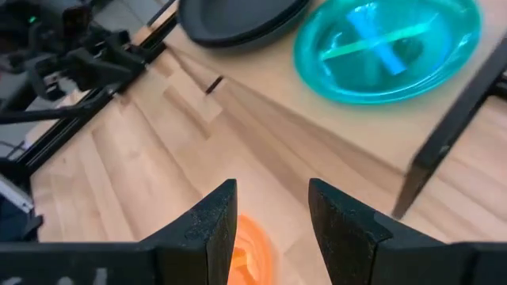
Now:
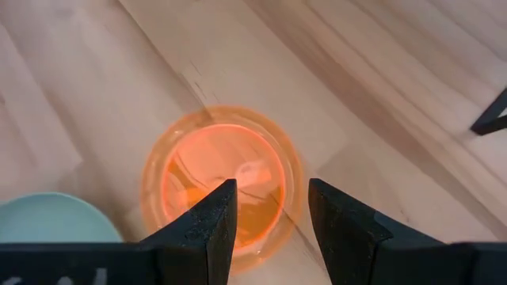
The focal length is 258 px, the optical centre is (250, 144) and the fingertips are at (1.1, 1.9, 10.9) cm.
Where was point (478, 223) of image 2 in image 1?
out of view
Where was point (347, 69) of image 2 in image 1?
[302, 178]
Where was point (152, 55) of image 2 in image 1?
[181, 179]
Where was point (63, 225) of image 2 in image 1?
out of view
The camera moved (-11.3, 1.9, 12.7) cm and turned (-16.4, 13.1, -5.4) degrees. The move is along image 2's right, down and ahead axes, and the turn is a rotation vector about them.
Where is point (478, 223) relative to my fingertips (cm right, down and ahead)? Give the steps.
In image 1: out of view, so can't triangulate
Estimated depth: about 21.9 cm
Right of the camera: about 19.6 cm
Down from the camera: about 6.8 cm
Offset = (right, down, depth) - fingertips = (19.6, 6.8, 21.9) - (1.1, 1.9, 10.9) = (18.5, 4.9, 11.0) cm
Between the fingers? no
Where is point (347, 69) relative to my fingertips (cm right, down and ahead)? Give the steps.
In image 1: (302, 178)
Lens distortion: small
Corrected for the turn = (302, 178) rotated by (16.4, -13.1, 5.4) degrees = (242, 105)
Shift in x = 242 - 347 = -105 px
Pixels from centre = 242 - 250 = -8 px
Depth = (focal length * move right - pixels from centre * move ahead) / shift = (258 * (-11.3) - (-8) * 12.7) / (-105) = (-2915.4 - (-101.6)) / (-105) = -2813.8 / (-105) = 26.8 cm
Right of the camera = (x - centre x) * depth / focal length = (347 - 250) * 26.8 / 258 = 10.1 cm
Down from the camera = (y - centre y) * depth / focal length = (69 - 144) * 26.8 / 258 = -7.8 cm
Offset = (right, down, depth) - fingertips = (10.1, -7.8, 26.8) - (1.1, 1.9, 10.9) = (9.0, -9.7, 15.9) cm
Between the fingers? no
